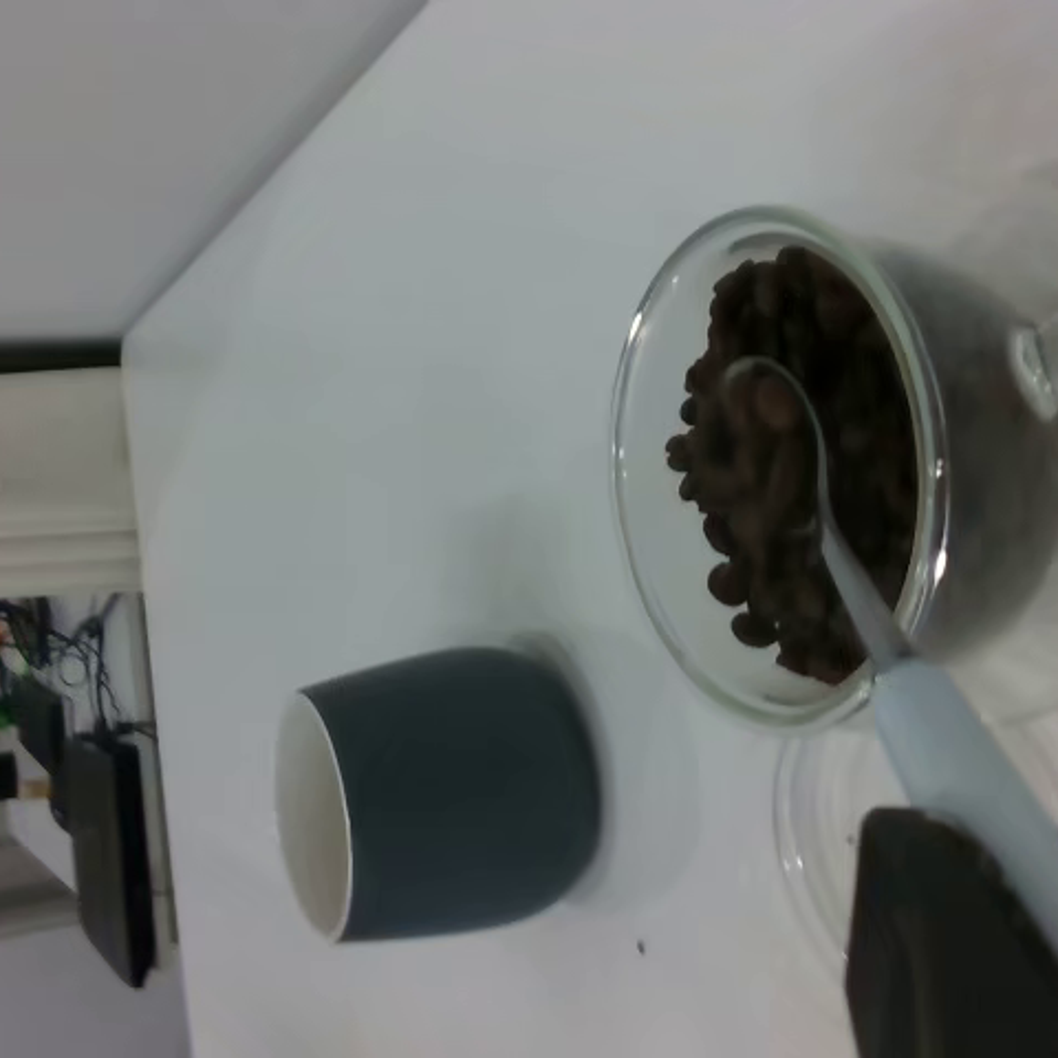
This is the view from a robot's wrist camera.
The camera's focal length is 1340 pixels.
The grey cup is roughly 11 cm across.
